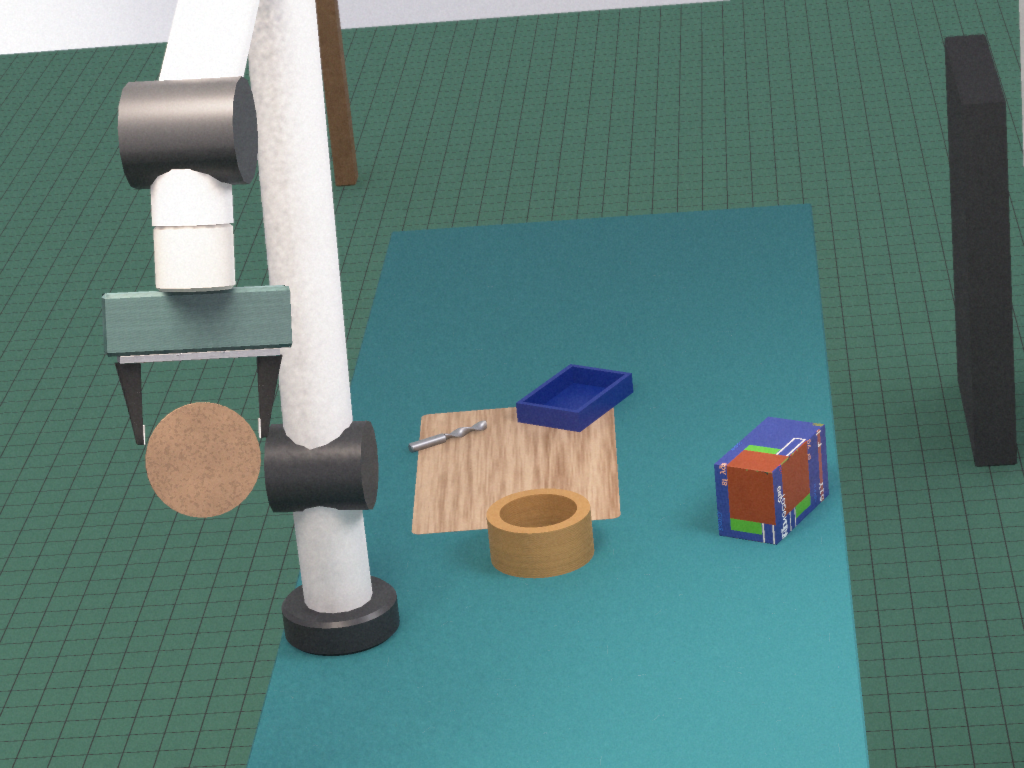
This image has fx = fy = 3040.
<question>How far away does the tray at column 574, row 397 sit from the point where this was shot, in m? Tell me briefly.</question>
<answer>Estimated at 3.32 metres.</answer>
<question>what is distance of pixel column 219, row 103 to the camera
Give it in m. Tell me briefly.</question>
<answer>Estimated at 2.30 metres.</answer>
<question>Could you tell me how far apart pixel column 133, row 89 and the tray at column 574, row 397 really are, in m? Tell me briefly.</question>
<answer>Best guess: 1.08 metres.</answer>
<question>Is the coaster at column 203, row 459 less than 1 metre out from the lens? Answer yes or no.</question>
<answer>No</answer>
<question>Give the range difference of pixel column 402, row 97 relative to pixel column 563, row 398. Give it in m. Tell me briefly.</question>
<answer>The gap is 3.77 metres.</answer>
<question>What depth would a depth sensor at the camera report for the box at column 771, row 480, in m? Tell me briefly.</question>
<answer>Roughly 2.91 metres from the viewpoint.</answer>
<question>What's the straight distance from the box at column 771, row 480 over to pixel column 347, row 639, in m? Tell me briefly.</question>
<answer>~0.44 metres</answer>
